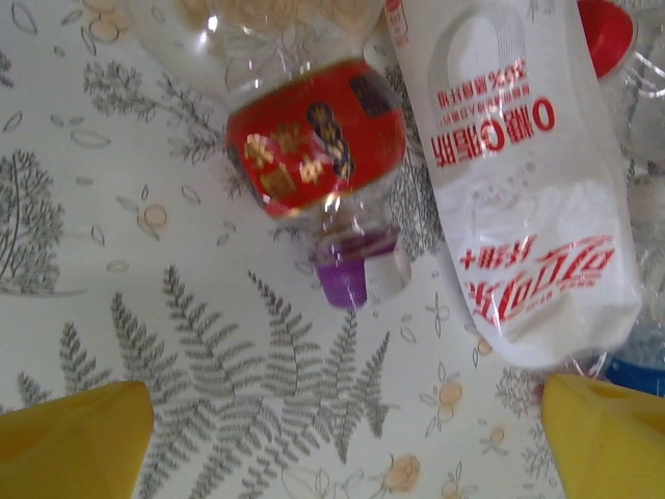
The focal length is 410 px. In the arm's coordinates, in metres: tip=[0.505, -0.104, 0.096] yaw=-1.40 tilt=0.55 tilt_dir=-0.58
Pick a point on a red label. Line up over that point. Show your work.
Red label: at (322, 135)
Going straight down, the gripper lands at: (269, 326)
Error right in the picture ≈ 0.002 m
Error up in the picture ≈ 0.064 m
Picture right, in the arm's axes = (cos(yaw), sin(yaw)) = (cos(-1.40), sin(-1.40)) = (0.170, -0.985)
Picture up, in the arm's axes = (-sin(yaw), cos(yaw)) = (0.985, 0.170)
Move = error right · picture right + error up · picture up = 0.002 · (0.170, -0.985) + 0.064 · (0.985, 0.170) = (0.063, 0.009) m
Target = tip + move = (0.505, -0.104) + (0.063, 0.009) = (0.568, -0.095) m
Length of the move = √(0.063² + 0.009²) = 0.064 m
Lined up before the move (within 0.02 m)? 0.064 ≥ 0.02, so no
